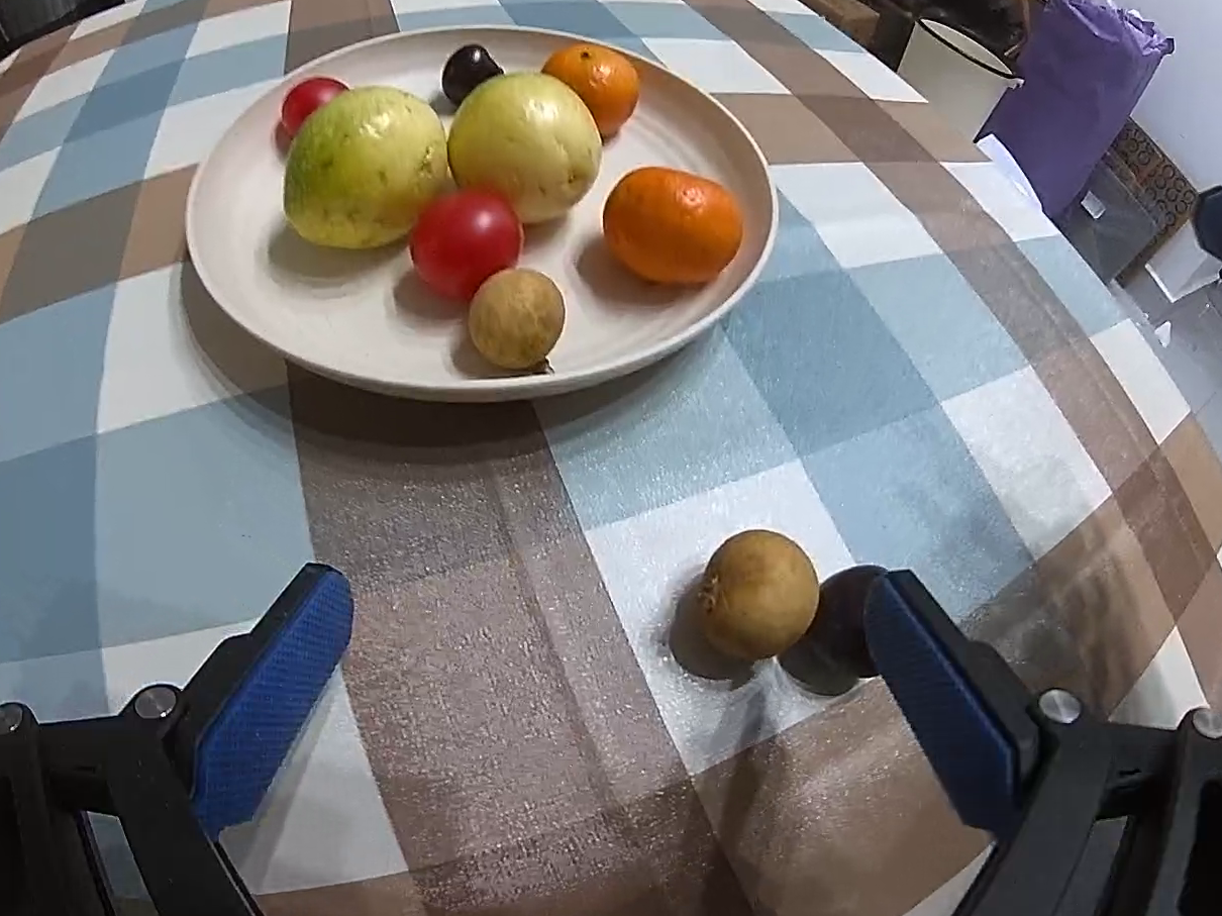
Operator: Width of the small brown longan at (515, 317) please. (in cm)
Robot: 2.4 cm
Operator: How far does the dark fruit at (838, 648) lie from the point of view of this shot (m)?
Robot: 0.124 m
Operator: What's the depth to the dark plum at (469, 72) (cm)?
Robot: 22.1 cm
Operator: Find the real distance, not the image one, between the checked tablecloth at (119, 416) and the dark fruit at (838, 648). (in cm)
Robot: 20.1 cm
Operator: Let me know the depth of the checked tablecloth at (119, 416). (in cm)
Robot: 14.0 cm
